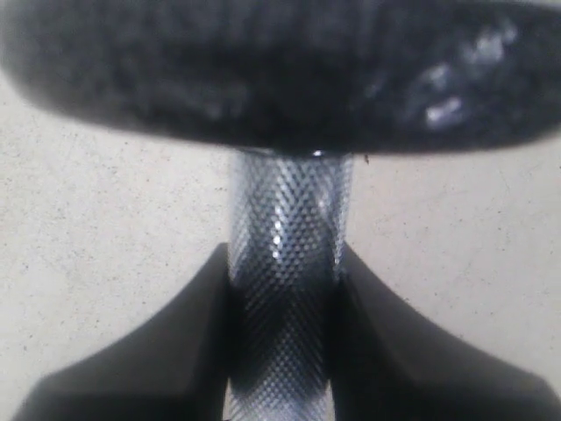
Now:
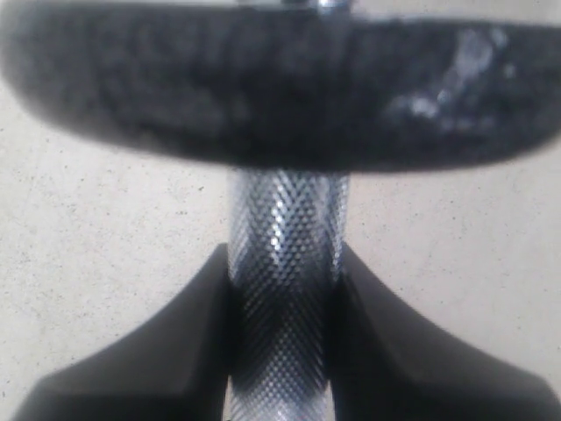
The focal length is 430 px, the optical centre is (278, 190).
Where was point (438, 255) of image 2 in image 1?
[478, 265]
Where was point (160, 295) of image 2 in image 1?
[191, 268]
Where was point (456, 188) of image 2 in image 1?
[505, 198]
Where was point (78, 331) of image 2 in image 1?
[106, 294]
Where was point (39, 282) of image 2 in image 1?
[72, 241]
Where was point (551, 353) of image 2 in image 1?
out of view
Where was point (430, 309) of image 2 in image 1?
[463, 318]
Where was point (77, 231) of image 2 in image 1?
[115, 195]
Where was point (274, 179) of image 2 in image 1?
moved
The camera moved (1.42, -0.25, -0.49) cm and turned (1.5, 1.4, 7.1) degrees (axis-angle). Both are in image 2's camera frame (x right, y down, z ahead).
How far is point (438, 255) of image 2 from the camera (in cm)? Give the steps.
Match in image 1: (478, 265)
Lens distortion: small
Corrected for the turn = (478, 265) rotated by (-1.5, -1.4, -7.1) degrees = (475, 251)
Shift in x = 475 − 438 = 37 px
Pixels from centre = 475 − 278 = 197 px
Depth = (focal length × move right − pixels from centre × move ahead) / shift = (430 × 1.42 − 197 × (-0.49)) / 37 = (610.6 − (-96.53)) / 37 = 707.13 / 37 = 19.1 cm
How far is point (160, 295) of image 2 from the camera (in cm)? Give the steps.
Match in image 1: (191, 268)
Lens distortion: small
Corrected for the turn = (191, 268) rotated by (-1.5, -1.4, -7.1) degrees = (191, 291)
Shift in x = 191 − 160 = 31 px
Pixels from centre = 191 − 278 = -87 px
Depth = (focal length × move right − pixels from centre × move ahead) / shift = (430 × 1.42 − (-87) × (-0.49)) / 31 = (610.6 − 42.63) / 31 = 567.97 / 31 = 18.3 cm
